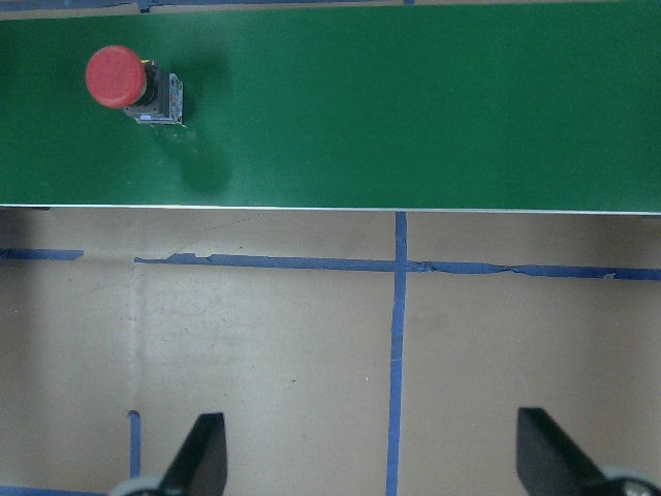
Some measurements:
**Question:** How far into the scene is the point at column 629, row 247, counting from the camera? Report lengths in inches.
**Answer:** About 16.2 in from the camera.

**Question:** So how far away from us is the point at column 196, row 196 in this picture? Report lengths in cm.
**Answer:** The depth is 37.0 cm.

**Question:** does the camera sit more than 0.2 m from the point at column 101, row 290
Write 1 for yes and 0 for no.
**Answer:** 1

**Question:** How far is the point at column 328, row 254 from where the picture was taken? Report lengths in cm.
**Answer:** 43.7 cm.

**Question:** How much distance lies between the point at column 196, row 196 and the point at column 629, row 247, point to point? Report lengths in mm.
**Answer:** Somewhere around 363 mm.

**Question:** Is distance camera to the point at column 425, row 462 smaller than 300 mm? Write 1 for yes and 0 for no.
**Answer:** 0

